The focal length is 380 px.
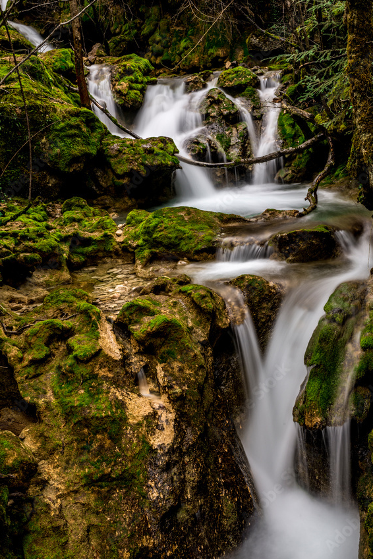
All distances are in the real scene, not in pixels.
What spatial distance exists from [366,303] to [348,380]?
950mm

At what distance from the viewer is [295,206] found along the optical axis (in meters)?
8.81

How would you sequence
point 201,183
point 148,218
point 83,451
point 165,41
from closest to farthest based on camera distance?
point 83,451 < point 148,218 < point 201,183 < point 165,41

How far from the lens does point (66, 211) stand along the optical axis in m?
7.46

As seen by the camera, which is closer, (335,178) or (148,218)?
(148,218)

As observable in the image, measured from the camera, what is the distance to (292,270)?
5878 mm

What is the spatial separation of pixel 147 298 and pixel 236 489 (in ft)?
7.31

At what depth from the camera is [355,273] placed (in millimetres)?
5700

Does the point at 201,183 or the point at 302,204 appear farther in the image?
the point at 201,183

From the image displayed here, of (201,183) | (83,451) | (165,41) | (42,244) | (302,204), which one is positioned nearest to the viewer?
(83,451)

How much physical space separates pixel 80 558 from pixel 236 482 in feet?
5.24

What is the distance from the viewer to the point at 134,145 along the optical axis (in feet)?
28.9

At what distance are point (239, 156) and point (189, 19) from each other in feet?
32.5

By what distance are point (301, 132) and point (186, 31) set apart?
9.54 m

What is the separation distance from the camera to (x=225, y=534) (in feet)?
11.3

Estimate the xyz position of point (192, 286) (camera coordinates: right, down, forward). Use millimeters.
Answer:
(71, 92, 4714)

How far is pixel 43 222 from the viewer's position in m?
6.72

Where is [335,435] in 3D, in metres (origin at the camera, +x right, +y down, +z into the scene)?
(1.53, 1.60, 3.85)

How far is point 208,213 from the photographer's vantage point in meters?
7.51

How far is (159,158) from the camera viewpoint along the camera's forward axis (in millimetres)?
8778

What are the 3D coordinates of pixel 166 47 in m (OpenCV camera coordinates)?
(-0.89, -10.37, 17.53)

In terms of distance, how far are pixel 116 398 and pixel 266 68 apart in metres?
15.2
